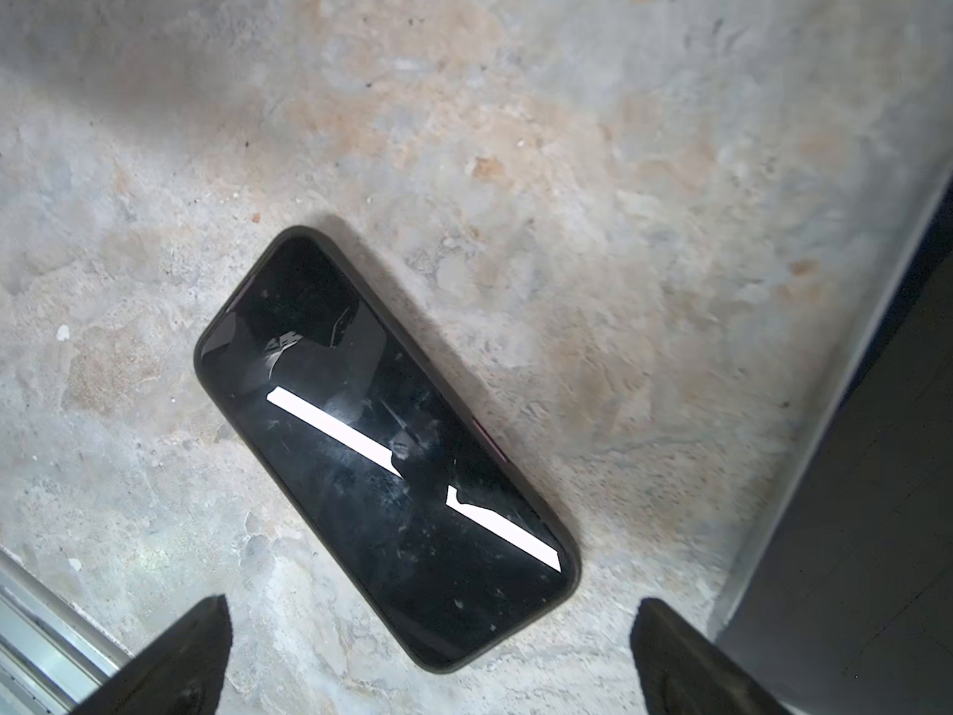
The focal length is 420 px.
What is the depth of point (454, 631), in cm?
14.8
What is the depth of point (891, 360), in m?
0.104
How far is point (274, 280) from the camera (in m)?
0.147
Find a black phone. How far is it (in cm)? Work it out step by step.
Location: (383, 448)
Edges: (244, 279), (516, 629)
Span in the image = sqrt((516 - 244)^2 + (629 - 279)^2) = 443 px
Real span ≈ 14.9 cm
Distance = focal length * real span / span in the image = 420 * 14.9 / 443 = 14.1 cm
